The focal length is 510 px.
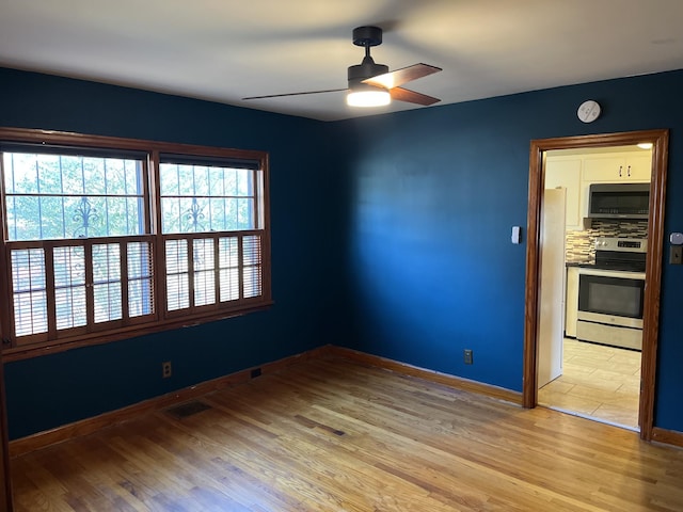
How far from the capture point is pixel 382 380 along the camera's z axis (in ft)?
15.0

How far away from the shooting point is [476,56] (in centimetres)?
284

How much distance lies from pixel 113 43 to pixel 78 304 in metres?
1.79

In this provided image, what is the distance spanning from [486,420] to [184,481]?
212 centimetres

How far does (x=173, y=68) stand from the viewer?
3.11 m

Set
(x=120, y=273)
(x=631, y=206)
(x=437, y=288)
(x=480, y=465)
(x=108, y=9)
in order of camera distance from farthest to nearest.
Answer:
(x=631, y=206)
(x=437, y=288)
(x=120, y=273)
(x=480, y=465)
(x=108, y=9)

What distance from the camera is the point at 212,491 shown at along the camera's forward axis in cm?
283

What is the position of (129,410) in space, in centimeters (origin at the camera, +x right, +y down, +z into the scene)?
(-157, 114, 375)

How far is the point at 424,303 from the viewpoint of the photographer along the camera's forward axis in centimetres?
456

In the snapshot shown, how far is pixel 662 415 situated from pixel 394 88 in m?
2.78

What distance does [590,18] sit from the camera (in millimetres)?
2268

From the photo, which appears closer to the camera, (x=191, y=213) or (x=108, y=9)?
(x=108, y=9)

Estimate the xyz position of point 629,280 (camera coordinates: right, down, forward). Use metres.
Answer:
(3.05, 0.25, 5.37)

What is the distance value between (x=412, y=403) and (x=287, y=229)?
1.98 meters

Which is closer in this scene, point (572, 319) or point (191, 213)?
point (191, 213)

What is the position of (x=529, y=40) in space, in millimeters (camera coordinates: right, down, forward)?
(953, -1093, 2559)

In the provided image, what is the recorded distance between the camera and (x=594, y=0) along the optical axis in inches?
81.1

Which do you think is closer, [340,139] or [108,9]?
[108,9]

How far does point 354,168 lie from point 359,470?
292cm

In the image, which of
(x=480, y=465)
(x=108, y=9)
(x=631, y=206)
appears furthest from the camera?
(x=631, y=206)

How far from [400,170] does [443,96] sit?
2.82 feet

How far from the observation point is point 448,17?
224cm

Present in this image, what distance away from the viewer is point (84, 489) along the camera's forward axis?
2.85m
